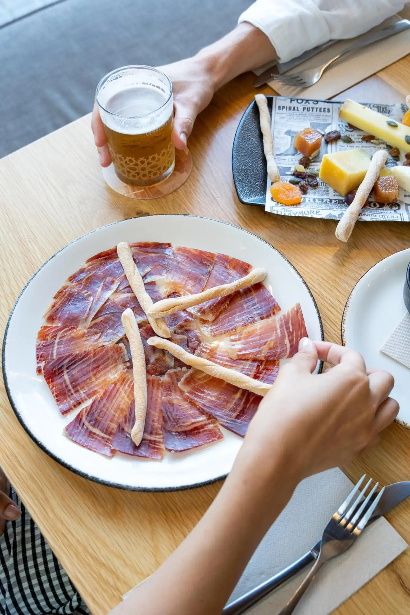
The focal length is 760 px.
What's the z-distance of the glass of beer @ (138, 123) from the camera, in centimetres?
It's about 70 centimetres away.
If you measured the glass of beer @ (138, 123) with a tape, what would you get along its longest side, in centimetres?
11 centimetres or so.
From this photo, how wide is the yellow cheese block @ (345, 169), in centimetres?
It measures about 4 centimetres.
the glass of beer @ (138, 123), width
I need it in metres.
Probably around 0.07 metres.
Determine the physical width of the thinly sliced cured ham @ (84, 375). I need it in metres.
Best guess: 0.04 metres.
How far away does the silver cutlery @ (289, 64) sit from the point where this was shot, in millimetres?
Depth: 851 millimetres.
